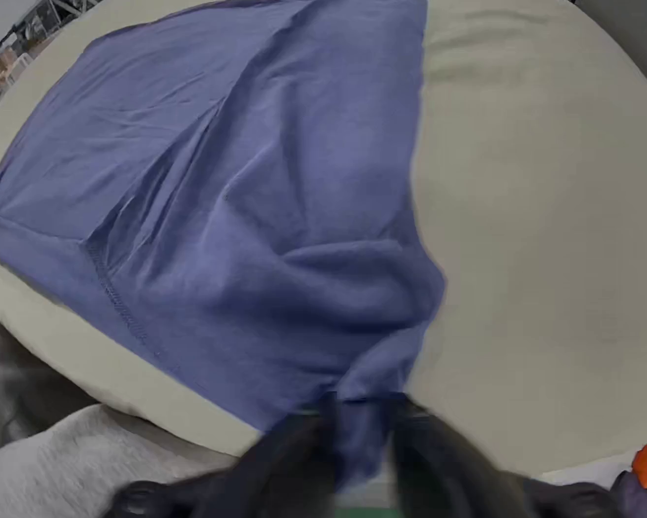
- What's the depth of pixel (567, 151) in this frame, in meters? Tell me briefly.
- 0.163 meters or so.
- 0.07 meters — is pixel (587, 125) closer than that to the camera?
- no
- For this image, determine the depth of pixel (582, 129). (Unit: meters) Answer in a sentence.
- I'd say 0.169 meters.
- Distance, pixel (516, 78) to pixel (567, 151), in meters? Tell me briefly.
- 0.092 meters or so.
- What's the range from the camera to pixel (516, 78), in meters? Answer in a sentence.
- That's 0.190 meters.
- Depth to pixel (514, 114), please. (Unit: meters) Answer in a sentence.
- The camera is 0.178 meters from pixel (514, 114).
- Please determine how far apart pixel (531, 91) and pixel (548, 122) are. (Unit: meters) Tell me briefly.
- Close to 0.042 meters.
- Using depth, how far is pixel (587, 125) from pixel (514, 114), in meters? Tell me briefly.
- 0.101 meters
